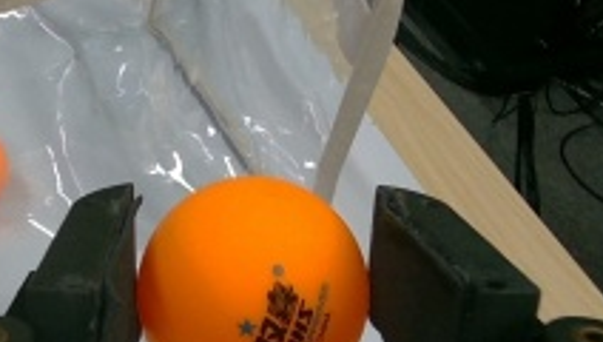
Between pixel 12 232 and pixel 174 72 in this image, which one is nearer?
pixel 12 232

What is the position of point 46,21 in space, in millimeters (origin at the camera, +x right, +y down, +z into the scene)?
(-161, -95, 377)

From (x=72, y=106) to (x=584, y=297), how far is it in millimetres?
353

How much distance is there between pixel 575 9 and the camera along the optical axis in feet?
5.387

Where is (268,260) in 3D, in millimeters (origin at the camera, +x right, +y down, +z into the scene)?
(-4, 11, 76)

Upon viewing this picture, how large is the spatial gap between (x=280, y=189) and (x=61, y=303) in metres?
0.034

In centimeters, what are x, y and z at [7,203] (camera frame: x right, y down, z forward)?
(-15.5, 1.7, 30.7)

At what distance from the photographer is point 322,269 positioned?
79mm

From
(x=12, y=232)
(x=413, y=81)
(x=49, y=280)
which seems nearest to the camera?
(x=49, y=280)

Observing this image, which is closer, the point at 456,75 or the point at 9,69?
the point at 9,69

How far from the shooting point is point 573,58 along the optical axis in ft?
5.616

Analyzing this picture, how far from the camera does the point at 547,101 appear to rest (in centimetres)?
173.3

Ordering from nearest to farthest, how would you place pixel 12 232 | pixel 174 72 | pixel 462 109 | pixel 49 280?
pixel 49 280 → pixel 12 232 → pixel 174 72 → pixel 462 109

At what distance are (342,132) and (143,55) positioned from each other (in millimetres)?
208

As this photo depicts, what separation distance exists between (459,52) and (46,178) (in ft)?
4.832

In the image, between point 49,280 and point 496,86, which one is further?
point 496,86

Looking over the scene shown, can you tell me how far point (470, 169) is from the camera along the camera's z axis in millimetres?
482

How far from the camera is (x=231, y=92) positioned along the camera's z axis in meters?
0.417

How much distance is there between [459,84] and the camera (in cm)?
166.1

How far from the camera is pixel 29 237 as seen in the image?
11.80 inches

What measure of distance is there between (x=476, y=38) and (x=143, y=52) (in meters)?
1.355

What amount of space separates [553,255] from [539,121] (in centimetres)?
129.7

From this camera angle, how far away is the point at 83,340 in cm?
6.6
